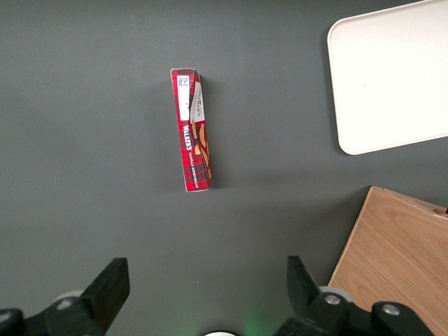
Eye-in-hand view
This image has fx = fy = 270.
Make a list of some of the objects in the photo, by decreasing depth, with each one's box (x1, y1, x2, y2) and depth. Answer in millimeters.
- white tray: [328, 0, 448, 155]; 535 mm
- wooden box: [329, 187, 448, 336]; 466 mm
- red plaid cookie box: [171, 68, 211, 192]; 438 mm

